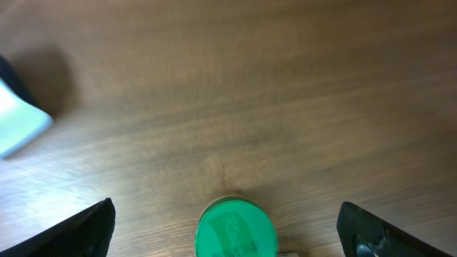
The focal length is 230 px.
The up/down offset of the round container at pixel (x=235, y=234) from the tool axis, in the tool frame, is 83mm down.
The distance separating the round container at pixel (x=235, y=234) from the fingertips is 103mm.
